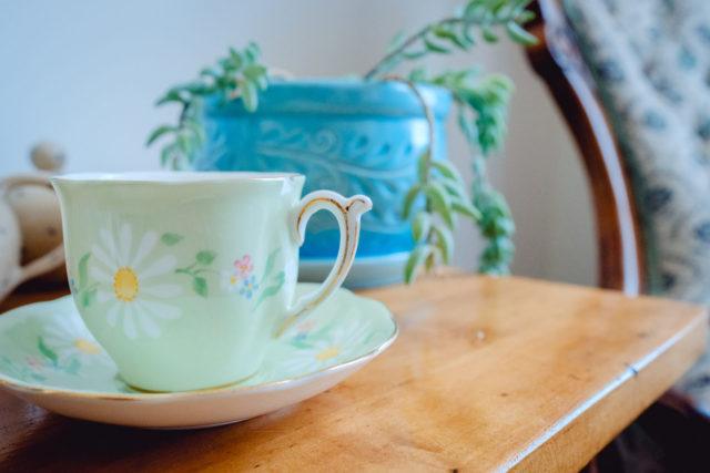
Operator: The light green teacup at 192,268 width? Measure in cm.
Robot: Roughly 9.5 centimeters.
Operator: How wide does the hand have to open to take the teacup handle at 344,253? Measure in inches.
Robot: Roughly 0.9 inches.
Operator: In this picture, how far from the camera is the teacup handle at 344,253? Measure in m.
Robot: Roughly 0.297 meters.
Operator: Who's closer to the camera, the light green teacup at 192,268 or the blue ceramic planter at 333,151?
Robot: The light green teacup.
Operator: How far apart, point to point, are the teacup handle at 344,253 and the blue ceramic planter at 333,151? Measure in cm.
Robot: Roughly 14.4 centimeters.
